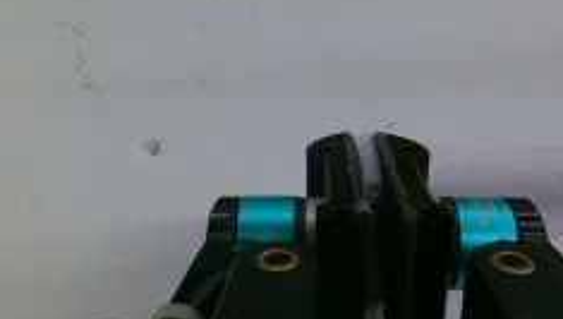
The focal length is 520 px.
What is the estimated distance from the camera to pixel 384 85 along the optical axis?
202mm

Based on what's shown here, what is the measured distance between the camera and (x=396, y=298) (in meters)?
0.083

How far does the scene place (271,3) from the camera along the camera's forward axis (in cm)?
22.4

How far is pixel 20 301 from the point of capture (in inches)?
5.27

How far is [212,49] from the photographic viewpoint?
201mm

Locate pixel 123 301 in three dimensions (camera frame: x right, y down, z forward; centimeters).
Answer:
(-4.1, 3.7, 13.7)

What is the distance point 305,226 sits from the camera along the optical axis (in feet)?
0.270

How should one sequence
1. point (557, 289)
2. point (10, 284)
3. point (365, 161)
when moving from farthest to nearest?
point (10, 284) > point (365, 161) > point (557, 289)

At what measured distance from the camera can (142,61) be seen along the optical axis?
0.629 feet

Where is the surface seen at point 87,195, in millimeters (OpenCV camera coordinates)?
(-57, 10, 155)

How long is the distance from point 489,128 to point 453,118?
0.014m

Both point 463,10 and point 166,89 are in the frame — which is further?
point 463,10

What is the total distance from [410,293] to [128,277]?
0.288 ft

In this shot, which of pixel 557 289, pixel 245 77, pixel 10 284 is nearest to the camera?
pixel 557 289

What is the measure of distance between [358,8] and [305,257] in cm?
18.2

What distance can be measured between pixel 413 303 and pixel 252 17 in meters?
0.163

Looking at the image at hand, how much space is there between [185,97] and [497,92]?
12.5cm

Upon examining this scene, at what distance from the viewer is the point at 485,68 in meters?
0.218

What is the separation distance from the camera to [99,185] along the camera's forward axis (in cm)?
15.7

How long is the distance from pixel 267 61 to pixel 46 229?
9.9cm

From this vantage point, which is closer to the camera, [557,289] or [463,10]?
[557,289]

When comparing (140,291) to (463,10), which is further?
(463,10)

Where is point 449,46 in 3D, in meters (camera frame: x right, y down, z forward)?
(0.074, -0.050, 0.224)
